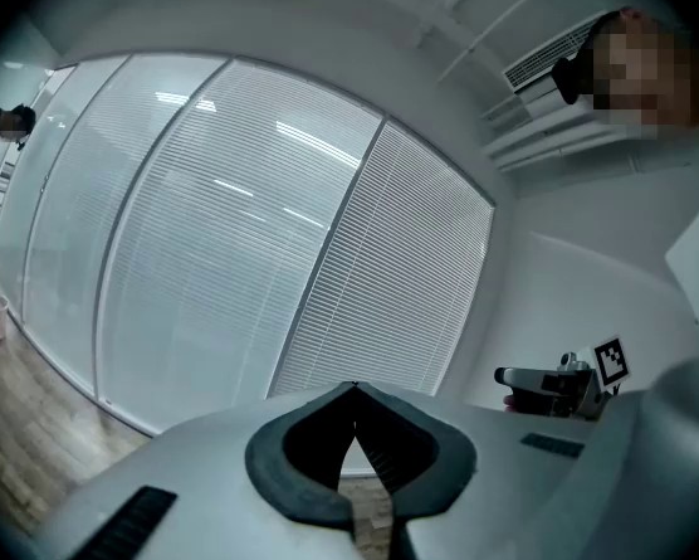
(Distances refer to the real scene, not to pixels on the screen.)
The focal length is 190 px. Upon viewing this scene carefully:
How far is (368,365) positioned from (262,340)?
61.0 cm

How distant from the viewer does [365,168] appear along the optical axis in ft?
3.262

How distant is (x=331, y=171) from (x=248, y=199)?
0.445 meters

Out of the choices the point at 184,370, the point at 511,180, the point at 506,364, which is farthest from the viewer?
the point at 511,180

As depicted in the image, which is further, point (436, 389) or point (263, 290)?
point (436, 389)

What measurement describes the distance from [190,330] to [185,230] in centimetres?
48.2

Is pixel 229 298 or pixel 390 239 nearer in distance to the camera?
pixel 229 298

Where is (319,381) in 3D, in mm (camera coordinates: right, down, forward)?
(-165, 559, 949)

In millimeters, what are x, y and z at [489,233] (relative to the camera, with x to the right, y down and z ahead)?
(1126, -391, 1303)

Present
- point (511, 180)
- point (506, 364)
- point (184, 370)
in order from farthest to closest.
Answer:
point (511, 180), point (506, 364), point (184, 370)

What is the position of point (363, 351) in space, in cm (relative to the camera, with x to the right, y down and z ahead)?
(8.1, 40.7, 102.4)

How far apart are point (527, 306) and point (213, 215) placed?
207.1 cm

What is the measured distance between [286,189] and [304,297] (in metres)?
0.548

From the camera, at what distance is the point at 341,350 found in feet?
3.227

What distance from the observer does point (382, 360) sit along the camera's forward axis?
1.062m

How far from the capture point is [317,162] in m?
0.914

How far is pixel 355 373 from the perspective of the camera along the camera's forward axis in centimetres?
101.1

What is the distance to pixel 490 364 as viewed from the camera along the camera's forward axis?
1.181 m

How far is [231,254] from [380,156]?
38.53 inches

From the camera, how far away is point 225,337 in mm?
808

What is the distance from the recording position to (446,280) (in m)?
1.186

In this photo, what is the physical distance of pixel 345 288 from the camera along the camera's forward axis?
0.982 metres

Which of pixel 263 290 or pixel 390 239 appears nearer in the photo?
pixel 263 290
